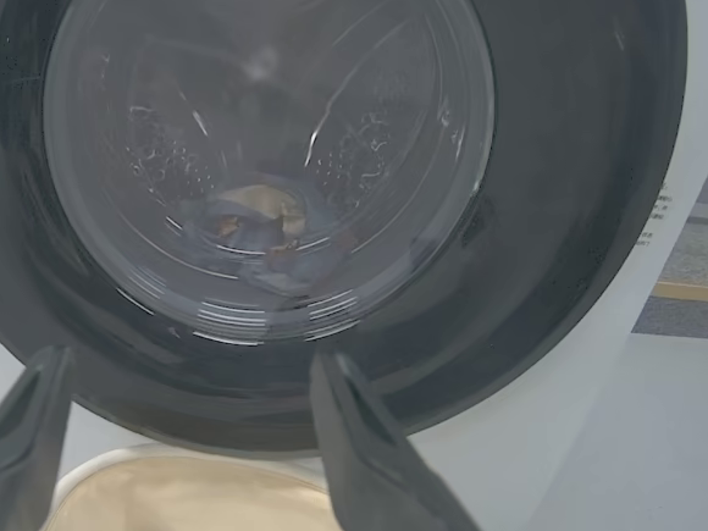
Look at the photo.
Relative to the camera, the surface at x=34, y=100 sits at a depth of 36.6 cm.
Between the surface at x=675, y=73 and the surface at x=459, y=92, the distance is 11.3 cm.
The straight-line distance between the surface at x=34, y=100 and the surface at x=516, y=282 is 34.5 cm.
